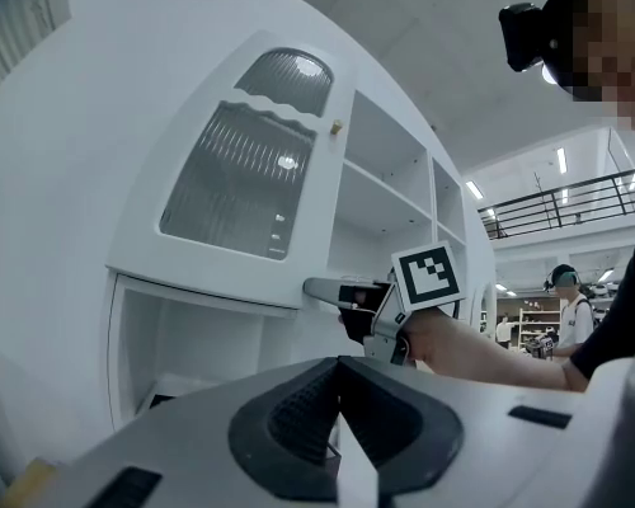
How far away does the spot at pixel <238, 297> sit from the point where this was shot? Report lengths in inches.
The spot at pixel <238, 297> sits about 9.9 in away.
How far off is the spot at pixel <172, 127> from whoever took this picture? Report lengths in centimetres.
23.0 cm or so.
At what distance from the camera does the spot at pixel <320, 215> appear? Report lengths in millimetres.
Somewhere near 332 mm.
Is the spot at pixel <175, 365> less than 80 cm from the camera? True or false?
true
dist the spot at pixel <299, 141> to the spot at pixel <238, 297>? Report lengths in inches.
Somewhere around 11.6 in.
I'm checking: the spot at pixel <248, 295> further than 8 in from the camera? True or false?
true
